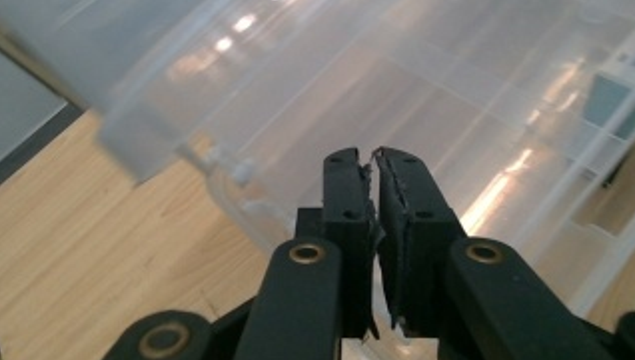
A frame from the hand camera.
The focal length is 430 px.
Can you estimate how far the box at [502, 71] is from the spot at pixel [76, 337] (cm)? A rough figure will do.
38
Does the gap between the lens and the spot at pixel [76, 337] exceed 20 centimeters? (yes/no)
Yes
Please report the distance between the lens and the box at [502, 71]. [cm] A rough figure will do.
32
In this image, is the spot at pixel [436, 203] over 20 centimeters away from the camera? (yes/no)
No
